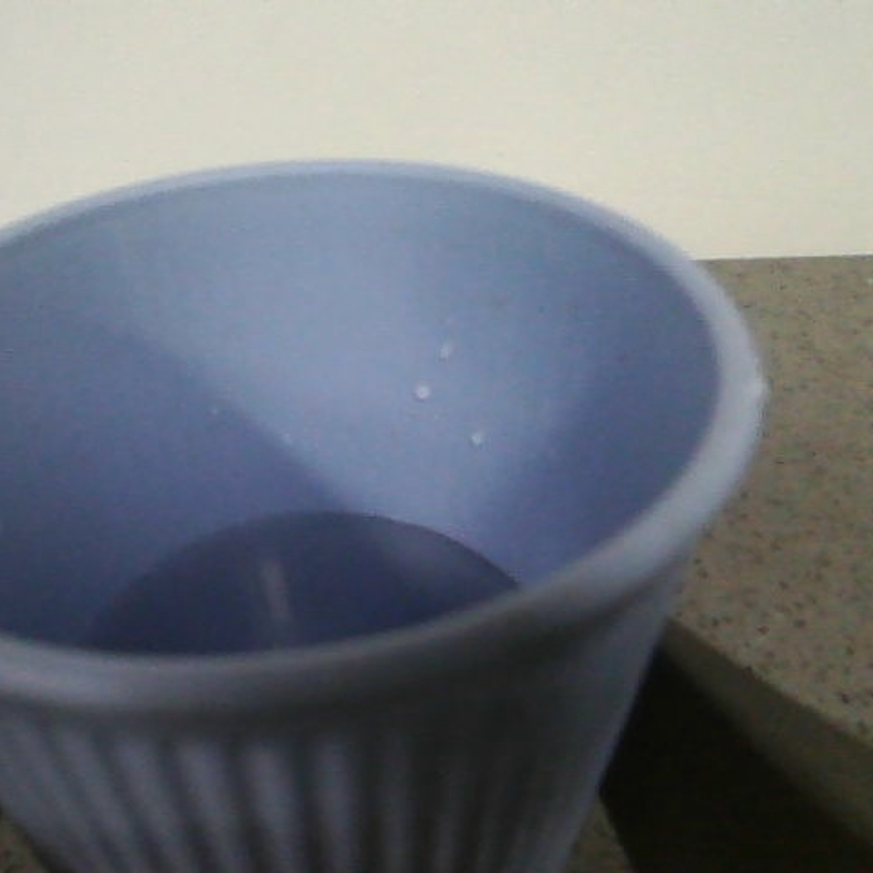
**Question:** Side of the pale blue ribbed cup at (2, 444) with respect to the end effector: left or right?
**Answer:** left

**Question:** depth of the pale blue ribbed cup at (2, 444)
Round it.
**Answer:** 4 in

